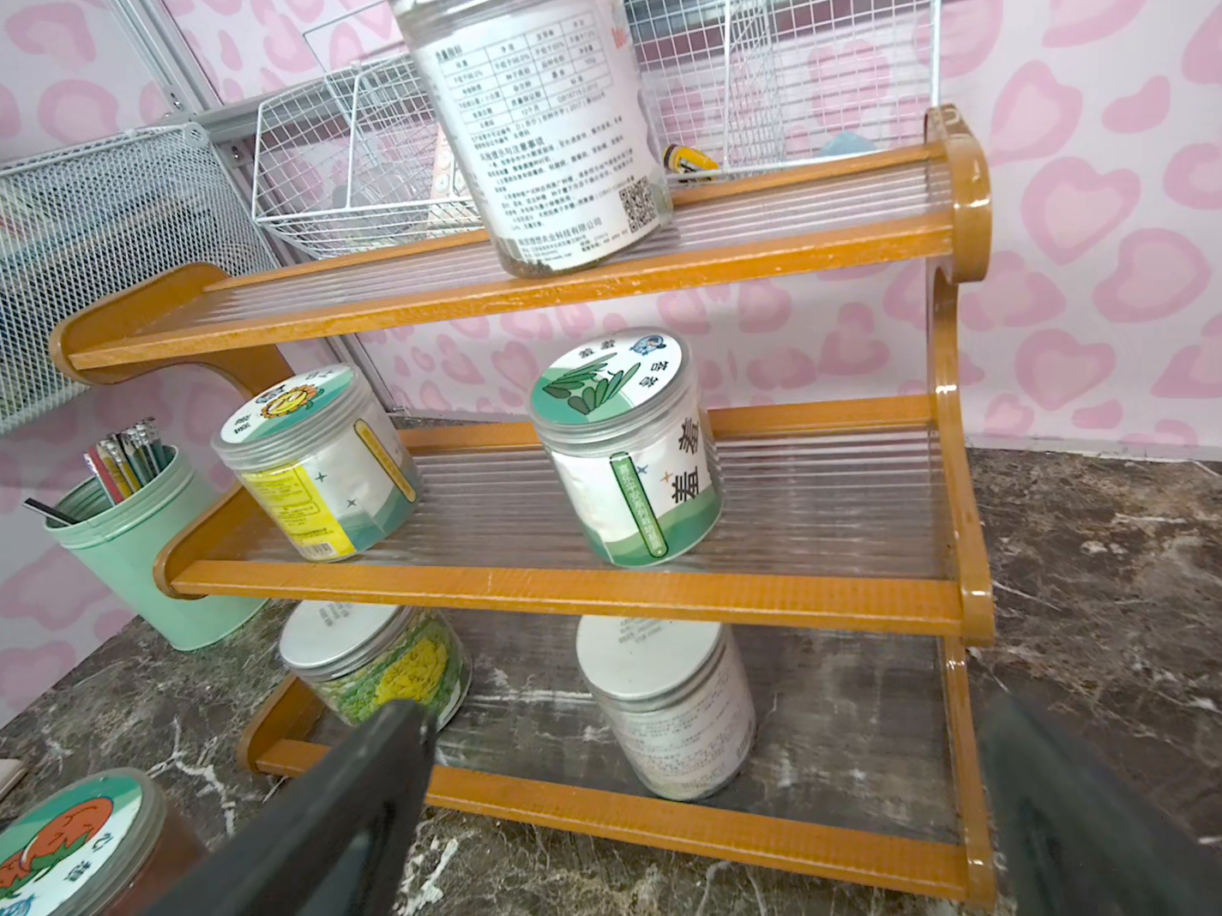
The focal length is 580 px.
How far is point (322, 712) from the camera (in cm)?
45.6
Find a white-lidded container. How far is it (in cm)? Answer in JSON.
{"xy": [512, 27], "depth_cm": 19.6}
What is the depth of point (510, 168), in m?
0.220
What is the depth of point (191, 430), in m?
0.706
